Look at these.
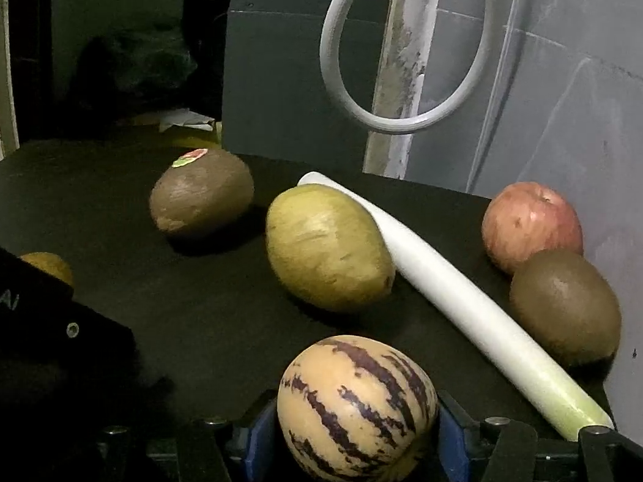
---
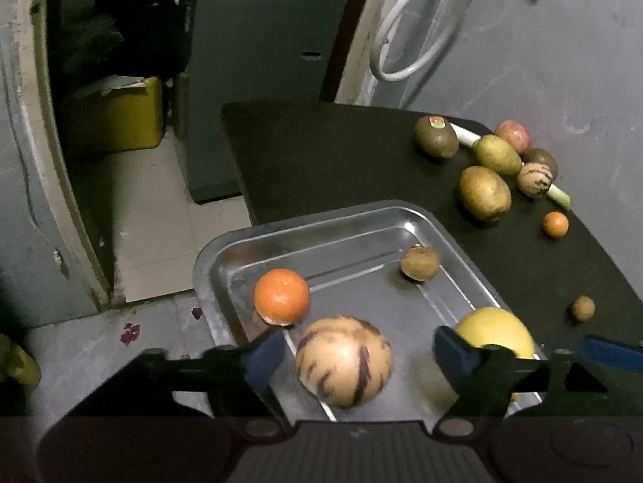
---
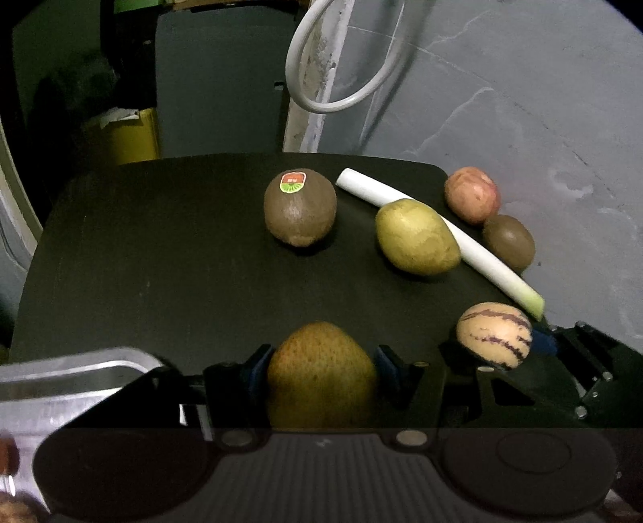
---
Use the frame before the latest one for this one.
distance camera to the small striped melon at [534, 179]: 39cm
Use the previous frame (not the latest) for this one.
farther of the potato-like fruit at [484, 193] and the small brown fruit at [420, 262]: The potato-like fruit
